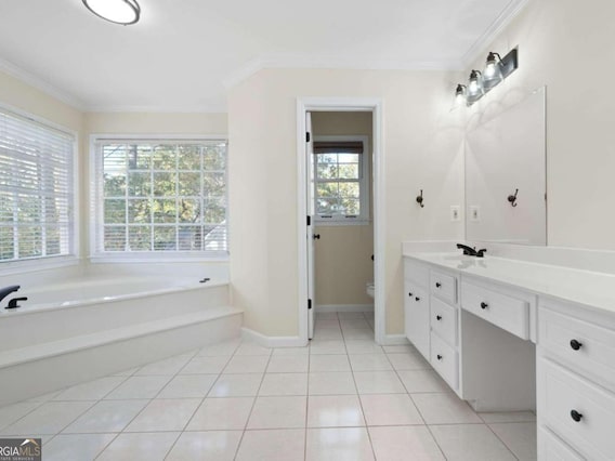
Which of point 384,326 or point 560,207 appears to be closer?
point 560,207

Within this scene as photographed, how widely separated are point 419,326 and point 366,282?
4.42 ft

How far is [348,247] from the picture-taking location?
3.39 meters

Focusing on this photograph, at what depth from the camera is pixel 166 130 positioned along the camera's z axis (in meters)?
3.30

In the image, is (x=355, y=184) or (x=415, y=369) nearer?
(x=415, y=369)

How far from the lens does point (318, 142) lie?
3.41m

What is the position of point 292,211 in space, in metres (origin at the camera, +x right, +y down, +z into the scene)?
(-0.12, -0.16, 2.38)

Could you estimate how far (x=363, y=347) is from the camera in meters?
2.33

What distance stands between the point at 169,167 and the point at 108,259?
4.07ft

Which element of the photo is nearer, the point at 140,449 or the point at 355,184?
the point at 140,449

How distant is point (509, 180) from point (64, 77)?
3838 mm

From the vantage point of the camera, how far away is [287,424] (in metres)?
1.46

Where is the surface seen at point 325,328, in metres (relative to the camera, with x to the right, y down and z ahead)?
(0.19, 0.98, 2.81)

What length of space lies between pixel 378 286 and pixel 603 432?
1685 mm

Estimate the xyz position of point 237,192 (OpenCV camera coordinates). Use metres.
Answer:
(-0.62, -0.35, 2.58)

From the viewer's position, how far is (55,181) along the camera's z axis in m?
3.05

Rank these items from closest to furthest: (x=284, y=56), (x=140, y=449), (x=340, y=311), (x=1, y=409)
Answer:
(x=140, y=449)
(x=1, y=409)
(x=284, y=56)
(x=340, y=311)

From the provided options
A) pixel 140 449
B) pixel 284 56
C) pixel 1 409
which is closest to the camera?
pixel 140 449

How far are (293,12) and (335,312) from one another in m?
2.85

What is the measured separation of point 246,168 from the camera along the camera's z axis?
8.23ft

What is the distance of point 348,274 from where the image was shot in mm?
3382

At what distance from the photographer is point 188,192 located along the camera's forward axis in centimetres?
332

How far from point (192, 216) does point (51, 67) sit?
1.72 m
